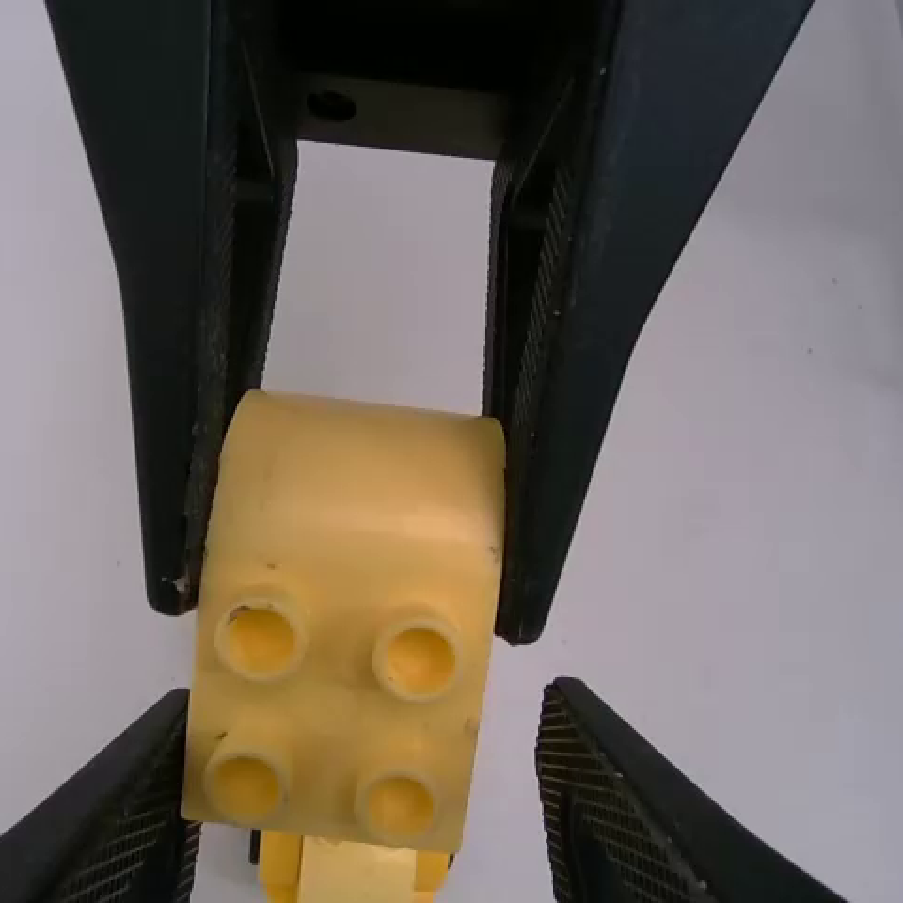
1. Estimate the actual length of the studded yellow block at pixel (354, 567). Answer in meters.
0.048 m.
